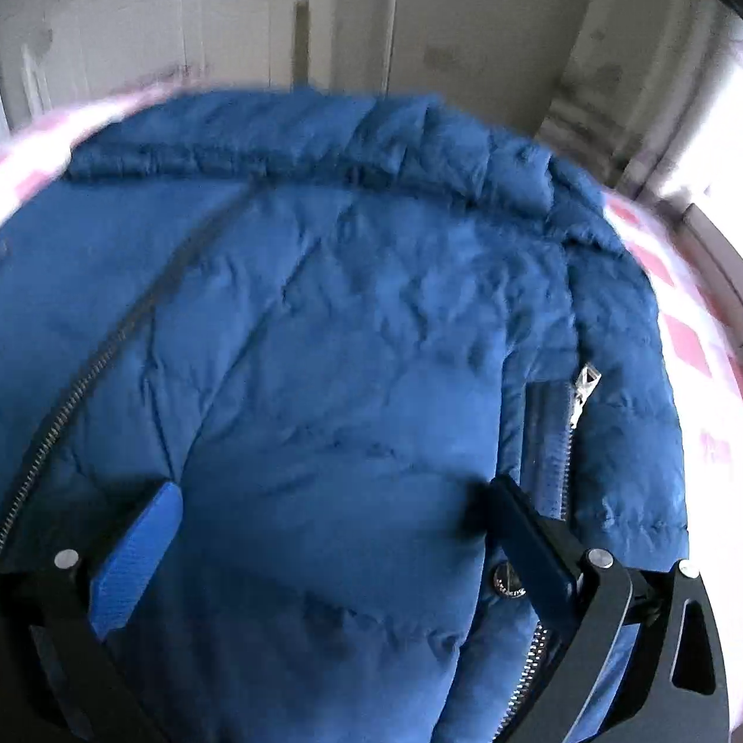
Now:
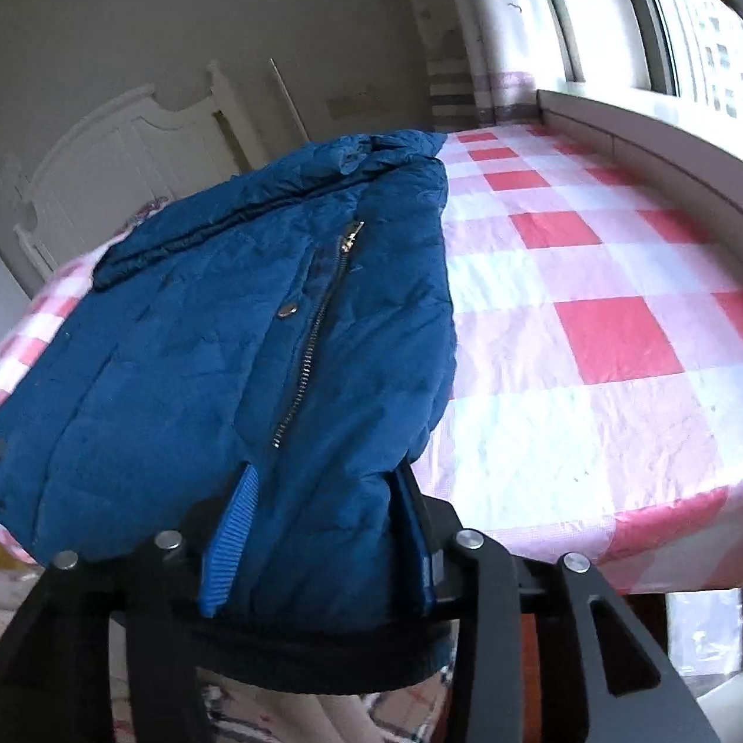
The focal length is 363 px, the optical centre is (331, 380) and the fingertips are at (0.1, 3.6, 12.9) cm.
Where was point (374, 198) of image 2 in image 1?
[597, 314]
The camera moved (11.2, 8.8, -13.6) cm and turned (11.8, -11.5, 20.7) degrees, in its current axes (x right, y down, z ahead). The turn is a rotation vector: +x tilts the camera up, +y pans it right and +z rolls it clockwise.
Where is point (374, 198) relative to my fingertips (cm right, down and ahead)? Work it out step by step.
Same point in image 1: (597, 314)
Lens distortion: too large to triangulate
Depth by eye ≈ 26.5 cm
Right of the camera ≈ 3.4 cm
Down from the camera ≈ -14.8 cm
Offset = (right, down, depth) - fingertips = (3.4, -14.8, 26.5) - (0.1, 3.6, 12.9) = (3.3, -18.4, 13.6) cm
Would the fingertips close on that exact spot? no
